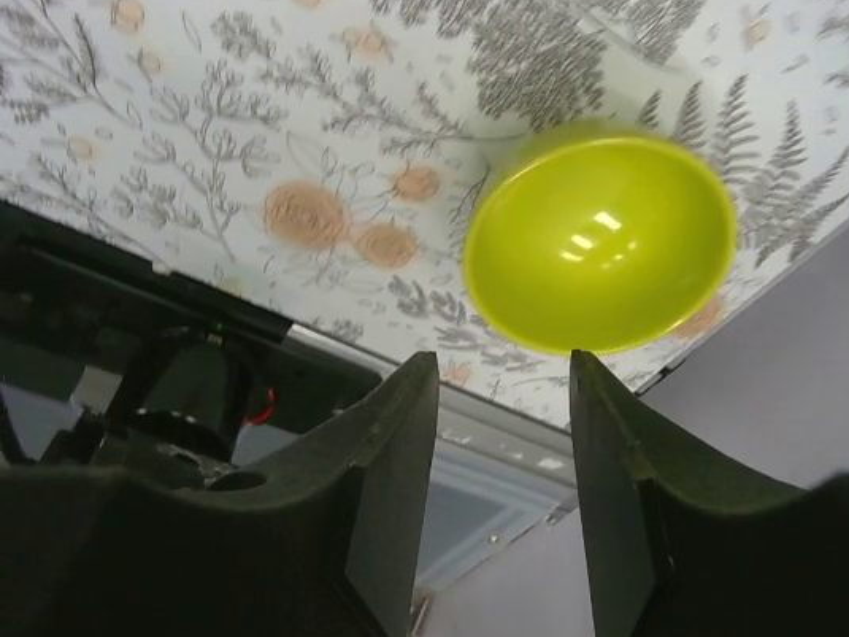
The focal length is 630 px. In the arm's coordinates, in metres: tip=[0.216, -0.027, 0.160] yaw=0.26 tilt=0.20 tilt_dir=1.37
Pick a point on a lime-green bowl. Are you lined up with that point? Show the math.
Lime-green bowl: pixel (600, 240)
Going straight down, the gripper lands at: (474, 99)
Error right in the image ≈ 0.055 m
Error up in the image ≈ -0.064 m
Image right, in the arm's axes = (cos(yaw), sin(yaw)) = (cos(0.26), sin(0.26)) = (0.966, 0.257)
Image up, in the arm's axes = (-sin(yaw), cos(yaw)) = (-0.257, 0.966)
Move = error right × image right + error up × image up = 0.055 × (0.966, 0.257) + (-0.064) × (-0.257, 0.966) = (0.070, -0.048) m
New position = tip + move = (0.216, -0.027) + (0.070, -0.048) = (0.286, -0.075) m
Distance to move = √(0.070² + (-0.048)²) = 0.085 m
Lined up (within 0.02 m)? 0.085 ≥ 0.02, so no
